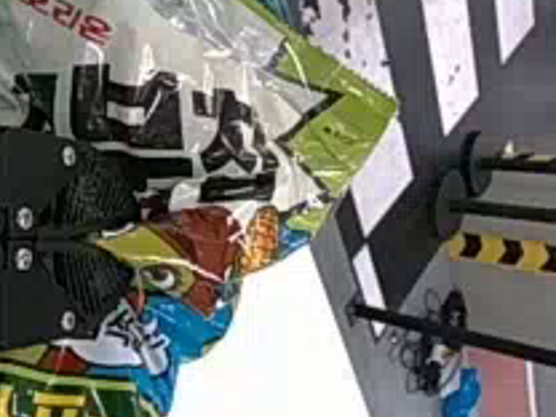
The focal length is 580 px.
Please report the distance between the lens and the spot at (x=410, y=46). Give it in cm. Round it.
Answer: 224 cm.
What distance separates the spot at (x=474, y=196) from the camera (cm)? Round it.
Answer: 280 cm.
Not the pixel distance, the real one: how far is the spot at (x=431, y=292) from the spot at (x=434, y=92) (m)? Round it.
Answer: 0.93 m.
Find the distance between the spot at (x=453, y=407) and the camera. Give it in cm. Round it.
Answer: 303 cm.
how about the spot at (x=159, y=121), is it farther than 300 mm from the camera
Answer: No.
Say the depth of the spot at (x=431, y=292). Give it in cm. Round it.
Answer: 269 cm.
